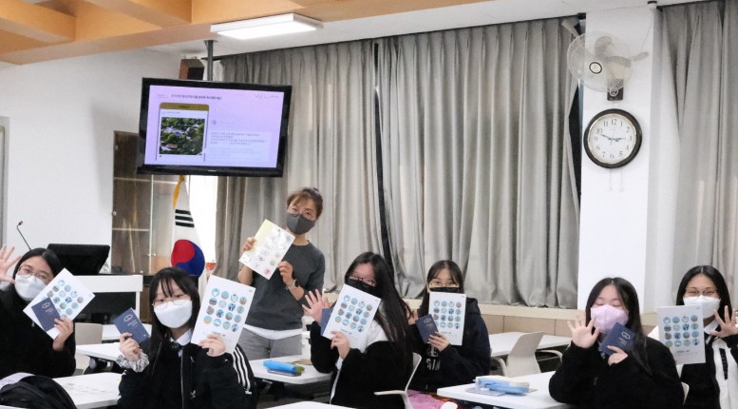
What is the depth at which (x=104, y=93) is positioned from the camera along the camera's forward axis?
7.93m

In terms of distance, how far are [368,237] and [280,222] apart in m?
0.95

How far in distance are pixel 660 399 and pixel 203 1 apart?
3.95 metres

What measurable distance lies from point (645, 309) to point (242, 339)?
285 centimetres

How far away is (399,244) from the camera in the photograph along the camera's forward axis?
24.4 ft

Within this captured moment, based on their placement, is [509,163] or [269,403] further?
[509,163]

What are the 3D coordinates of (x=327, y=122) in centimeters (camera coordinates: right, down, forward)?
(-36, -70, 785)

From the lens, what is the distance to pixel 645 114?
620cm

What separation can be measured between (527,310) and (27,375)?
437 cm

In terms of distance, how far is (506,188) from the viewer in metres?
6.95

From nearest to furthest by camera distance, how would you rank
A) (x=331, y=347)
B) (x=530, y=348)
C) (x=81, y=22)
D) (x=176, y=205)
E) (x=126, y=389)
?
(x=126, y=389), (x=331, y=347), (x=530, y=348), (x=81, y=22), (x=176, y=205)

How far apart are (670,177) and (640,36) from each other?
98cm

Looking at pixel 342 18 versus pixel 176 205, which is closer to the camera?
pixel 342 18

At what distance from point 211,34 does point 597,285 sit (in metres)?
3.80

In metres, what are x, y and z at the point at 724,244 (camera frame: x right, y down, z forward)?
(2.33, 0.27, 6.12)

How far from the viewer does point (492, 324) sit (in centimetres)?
687

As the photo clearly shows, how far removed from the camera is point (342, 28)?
7.09 metres

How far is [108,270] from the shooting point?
765 cm

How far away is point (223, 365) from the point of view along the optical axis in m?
3.44

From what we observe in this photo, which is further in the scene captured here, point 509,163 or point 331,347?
point 509,163

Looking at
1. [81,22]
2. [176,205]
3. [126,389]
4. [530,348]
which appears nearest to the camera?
[126,389]

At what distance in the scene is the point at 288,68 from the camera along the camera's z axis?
26.4 ft

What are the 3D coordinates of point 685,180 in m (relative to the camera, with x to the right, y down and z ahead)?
(2.13, -0.16, 6.28)
